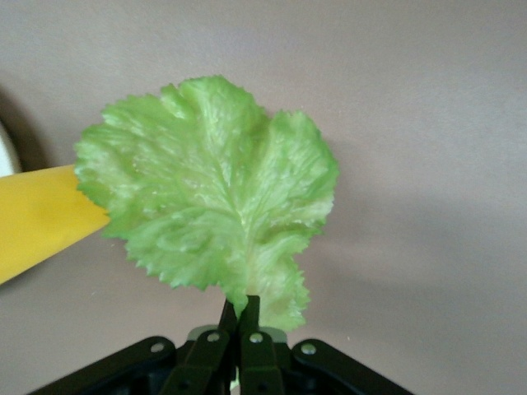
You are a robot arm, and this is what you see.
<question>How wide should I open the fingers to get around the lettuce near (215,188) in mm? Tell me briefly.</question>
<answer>It's about 116 millimetres across.</answer>
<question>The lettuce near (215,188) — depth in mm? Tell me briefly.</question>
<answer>Around 143 millimetres.</answer>
